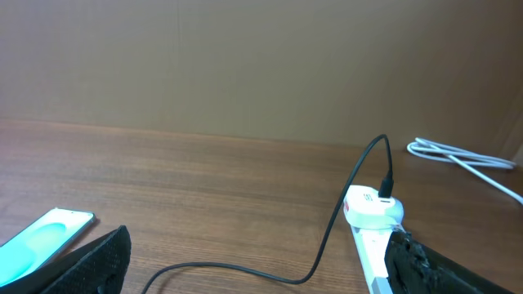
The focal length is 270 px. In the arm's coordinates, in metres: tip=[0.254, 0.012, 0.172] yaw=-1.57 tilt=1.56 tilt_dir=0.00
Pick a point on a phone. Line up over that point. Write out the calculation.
Phone: at (41, 242)
Spot straight below the gripper: below the picture
Gap right in the picture ≈ -0.251 m
Gap up in the picture ≈ 0.160 m
Picture right, in the arm's axes = (cos(yaw), sin(yaw)) = (cos(-1.57), sin(-1.57)) = (0.001, -1.000)
Picture up, in the arm's axes = (-sin(yaw), cos(yaw)) = (1.000, 0.001)
Move = gap right × picture right + gap up × picture up = -0.251 × (0.001, -1.000) + 0.160 × (1.000, 0.001) = (0.160, 0.251) m
New position = tip + move = (0.254, 0.012) + (0.160, 0.251) = (0.414, 0.263) m
Length of the move = √(0.160² + 0.251²) = 0.298 m
Lined up already (within 0.02 m)? 0.298 ≥ 0.02, so no
